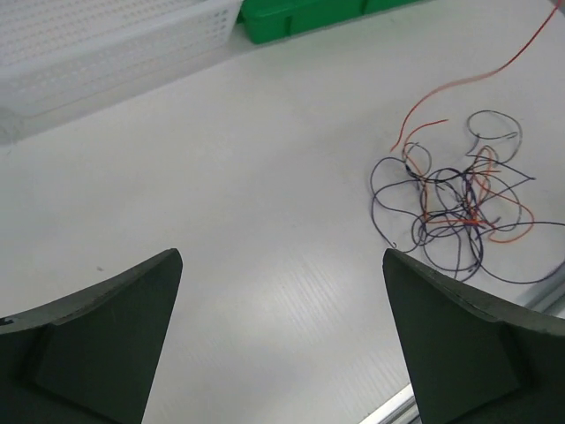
Relative to the jaws, the side-to-side position of the basket at (67, 50) is 0.203 meters to the left.
In the photo, the green tray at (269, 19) is found to the left of the gripper.
